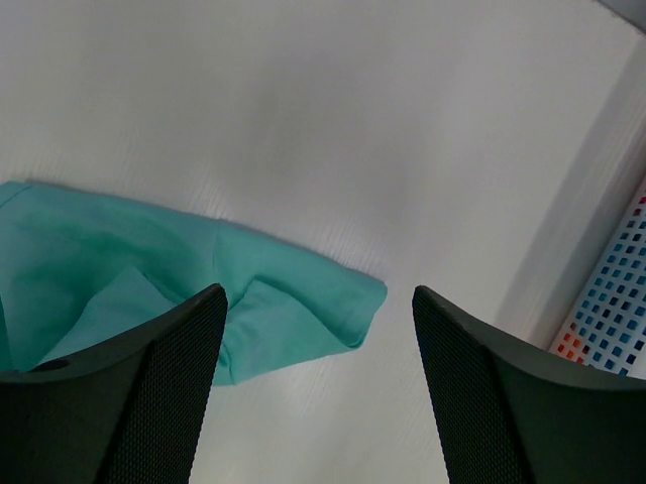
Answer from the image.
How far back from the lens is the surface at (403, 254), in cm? Close to 31.4 cm.
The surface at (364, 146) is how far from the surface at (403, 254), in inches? About 3.5 in.
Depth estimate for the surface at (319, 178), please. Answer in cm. Close to 29.2 cm.
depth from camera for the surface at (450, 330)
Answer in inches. About 4.0 in.
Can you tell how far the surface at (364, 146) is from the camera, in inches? 11.5 in.
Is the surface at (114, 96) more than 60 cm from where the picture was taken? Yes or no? no
